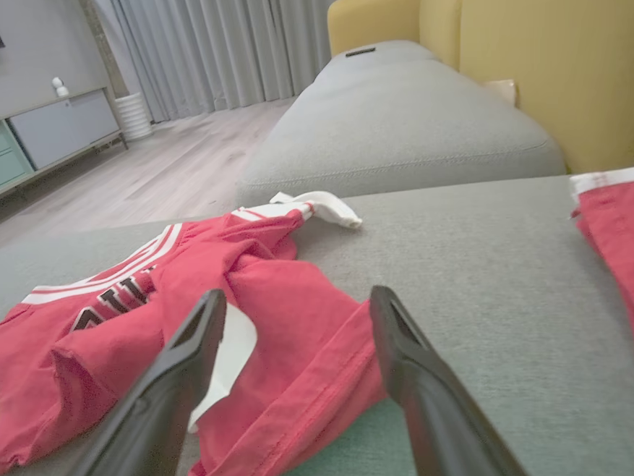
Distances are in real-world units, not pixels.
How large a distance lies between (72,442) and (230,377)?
11.5cm

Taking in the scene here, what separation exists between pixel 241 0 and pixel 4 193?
2.601 meters

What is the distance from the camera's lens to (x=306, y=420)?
0.138m

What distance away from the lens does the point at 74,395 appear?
0.170m

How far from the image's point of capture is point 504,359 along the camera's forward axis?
0.183 m

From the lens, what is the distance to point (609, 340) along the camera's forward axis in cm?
18.4

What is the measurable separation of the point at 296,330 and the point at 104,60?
12.815 feet

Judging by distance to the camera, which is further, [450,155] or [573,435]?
[450,155]

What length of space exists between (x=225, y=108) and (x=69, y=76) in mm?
1435

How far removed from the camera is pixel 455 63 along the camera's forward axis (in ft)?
4.907

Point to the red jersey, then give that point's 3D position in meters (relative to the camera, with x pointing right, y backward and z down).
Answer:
(293, 299), at (-0.011, -0.166, 0.029)

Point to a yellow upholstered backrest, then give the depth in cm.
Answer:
[588,68], 55.3 cm

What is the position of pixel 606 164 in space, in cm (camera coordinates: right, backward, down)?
(41.3, -53.5, -10.4)

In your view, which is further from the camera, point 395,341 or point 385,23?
point 385,23

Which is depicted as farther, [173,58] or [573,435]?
[173,58]

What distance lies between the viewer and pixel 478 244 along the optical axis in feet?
0.901

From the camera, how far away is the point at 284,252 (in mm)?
282

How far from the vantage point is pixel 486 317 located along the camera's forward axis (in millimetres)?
209

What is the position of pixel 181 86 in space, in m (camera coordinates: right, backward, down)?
(-1.415, -3.749, -1.572)
